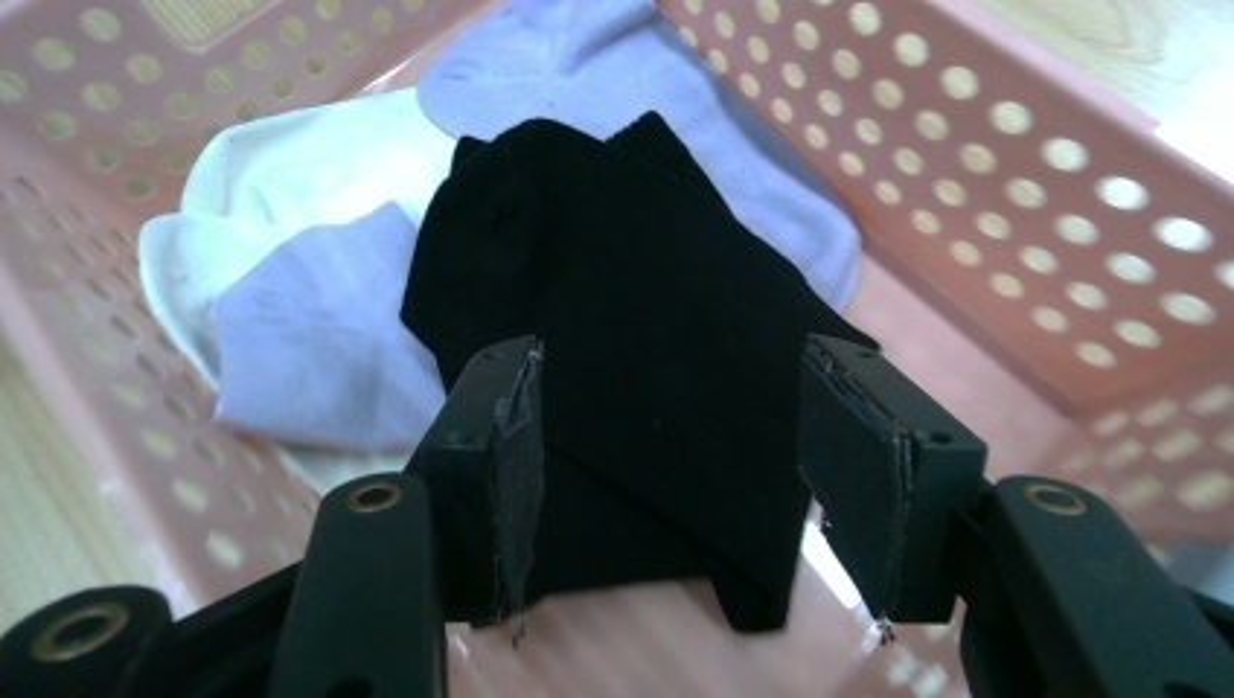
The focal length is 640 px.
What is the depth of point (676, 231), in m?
0.204
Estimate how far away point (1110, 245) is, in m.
0.154
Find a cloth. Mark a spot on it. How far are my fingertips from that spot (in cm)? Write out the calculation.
Where the fingertips would meet: at (666, 385), depth ~ 11.2 cm
Cloth: at (589, 251), depth ~ 20.4 cm
Ahead = object depth - fingertip depth = 20.4 - 11.2 = 9.2 cm
Right of the fingertips ~ -1.7 cm
Down from the fingertips ~ -3.8 cm
Distance = sqrt(ahead**2 + right**2 + down**2) = sqrt(9.2**2 + (-1.7)**2 + (-3.8)**2) = 10.1 cm
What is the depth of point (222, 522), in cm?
13.5
